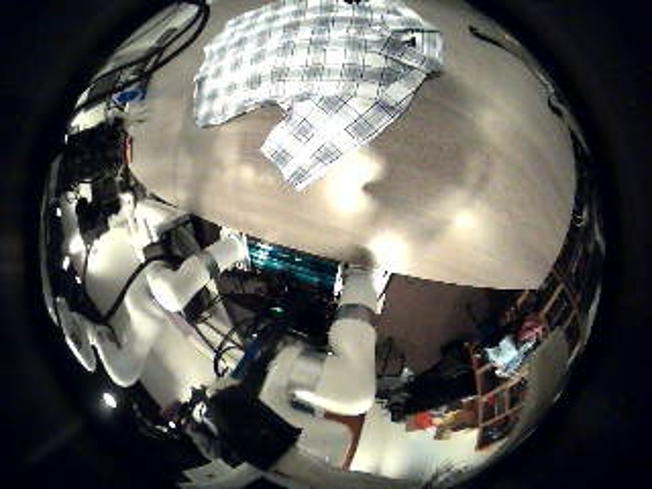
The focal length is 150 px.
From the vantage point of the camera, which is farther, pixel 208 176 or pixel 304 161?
pixel 208 176

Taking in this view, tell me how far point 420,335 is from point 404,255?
180.4 centimetres

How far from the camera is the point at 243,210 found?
0.344m

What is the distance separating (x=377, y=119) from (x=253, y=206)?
29.9cm

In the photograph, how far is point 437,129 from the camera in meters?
0.165

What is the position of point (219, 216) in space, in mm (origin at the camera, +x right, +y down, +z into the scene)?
(-285, -66, 381)

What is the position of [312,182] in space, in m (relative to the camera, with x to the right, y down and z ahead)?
(-0.014, -0.105, 0.266)

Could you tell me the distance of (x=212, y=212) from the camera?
0.383m

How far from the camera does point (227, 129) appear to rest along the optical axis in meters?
0.264

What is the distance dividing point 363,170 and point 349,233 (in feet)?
0.381

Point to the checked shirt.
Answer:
[327, 78]

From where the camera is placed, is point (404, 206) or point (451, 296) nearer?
point (404, 206)

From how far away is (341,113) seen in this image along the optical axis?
0.645 feet

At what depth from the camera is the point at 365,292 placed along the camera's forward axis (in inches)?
13.51

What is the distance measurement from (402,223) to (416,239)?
42 mm

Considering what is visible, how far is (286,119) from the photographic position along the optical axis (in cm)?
21.5

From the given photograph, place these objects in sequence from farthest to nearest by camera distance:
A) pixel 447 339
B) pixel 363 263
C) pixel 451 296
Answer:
pixel 447 339 > pixel 451 296 > pixel 363 263

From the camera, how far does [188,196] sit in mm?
395
